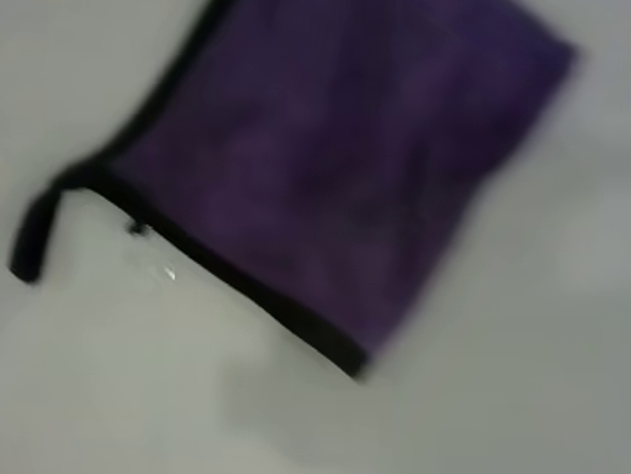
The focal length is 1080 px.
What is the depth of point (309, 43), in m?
0.346
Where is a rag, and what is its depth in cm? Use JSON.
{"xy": [341, 125], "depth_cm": 34.7}
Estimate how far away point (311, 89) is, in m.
0.347
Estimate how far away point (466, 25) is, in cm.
34.5
